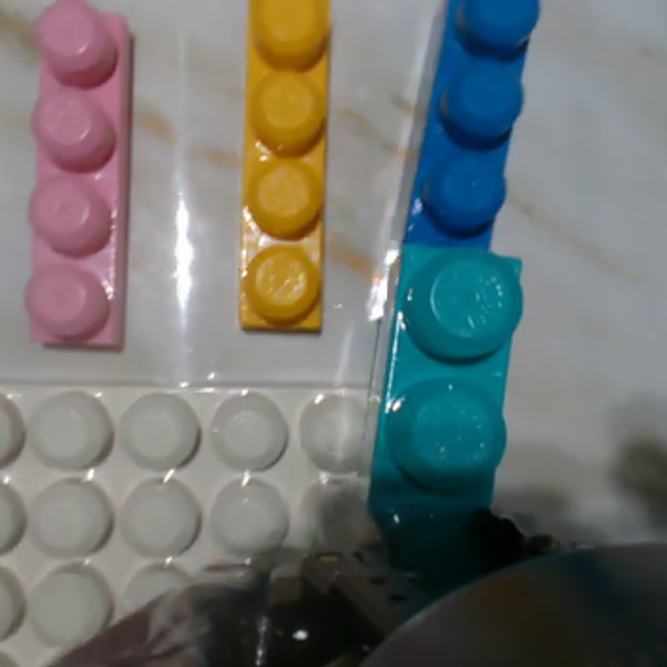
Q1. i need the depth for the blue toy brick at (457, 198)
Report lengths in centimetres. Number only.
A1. 28.3

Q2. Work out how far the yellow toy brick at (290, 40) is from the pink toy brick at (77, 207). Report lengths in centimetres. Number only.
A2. 9.6

